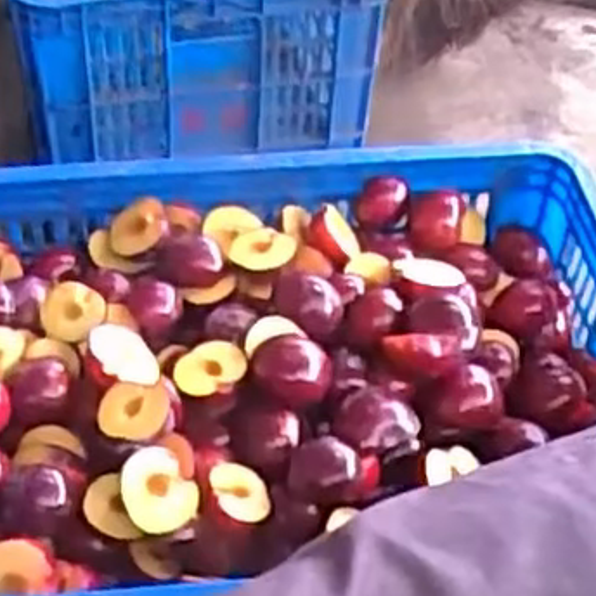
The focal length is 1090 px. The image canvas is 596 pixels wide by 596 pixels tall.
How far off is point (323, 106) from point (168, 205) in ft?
1.202

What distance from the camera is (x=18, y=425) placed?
27.55 inches

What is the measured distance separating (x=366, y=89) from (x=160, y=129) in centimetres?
22.2

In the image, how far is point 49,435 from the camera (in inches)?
27.28

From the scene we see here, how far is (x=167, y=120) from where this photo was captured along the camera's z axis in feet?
3.573

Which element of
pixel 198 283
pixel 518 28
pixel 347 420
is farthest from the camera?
pixel 518 28

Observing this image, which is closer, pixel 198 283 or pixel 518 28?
pixel 198 283

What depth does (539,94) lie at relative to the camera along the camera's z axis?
1.406 meters

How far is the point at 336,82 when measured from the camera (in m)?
1.127

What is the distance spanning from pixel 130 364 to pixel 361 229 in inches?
9.64

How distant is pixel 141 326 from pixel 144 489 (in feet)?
0.495

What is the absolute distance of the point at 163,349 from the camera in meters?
0.762

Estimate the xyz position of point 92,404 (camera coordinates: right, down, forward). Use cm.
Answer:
(-13.5, 7.0, 71.8)

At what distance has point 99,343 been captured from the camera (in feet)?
2.353

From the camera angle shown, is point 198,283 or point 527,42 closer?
point 198,283

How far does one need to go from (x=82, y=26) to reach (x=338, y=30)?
0.256 m

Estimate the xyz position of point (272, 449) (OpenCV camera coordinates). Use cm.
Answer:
(-1.6, 9.7, 70.3)

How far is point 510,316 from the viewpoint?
821 mm

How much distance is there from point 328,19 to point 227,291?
40.4cm

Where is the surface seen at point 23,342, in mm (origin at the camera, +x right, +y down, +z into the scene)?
(-181, 29, 716)

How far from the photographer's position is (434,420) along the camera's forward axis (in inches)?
28.75

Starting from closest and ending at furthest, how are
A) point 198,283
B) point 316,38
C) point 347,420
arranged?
point 347,420 → point 198,283 → point 316,38
